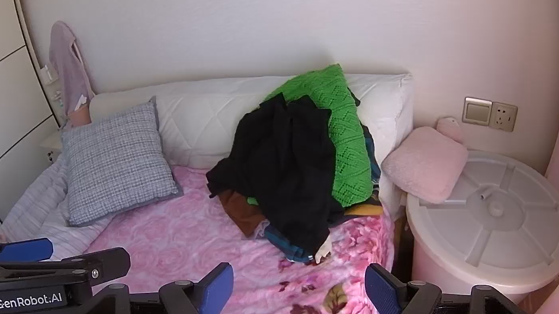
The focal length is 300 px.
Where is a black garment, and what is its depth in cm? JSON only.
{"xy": [281, 161], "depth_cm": 65.6}
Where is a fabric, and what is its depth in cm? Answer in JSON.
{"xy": [119, 168], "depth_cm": 83.8}
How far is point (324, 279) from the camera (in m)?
0.59
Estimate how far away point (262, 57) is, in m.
0.87
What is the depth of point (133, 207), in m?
0.87
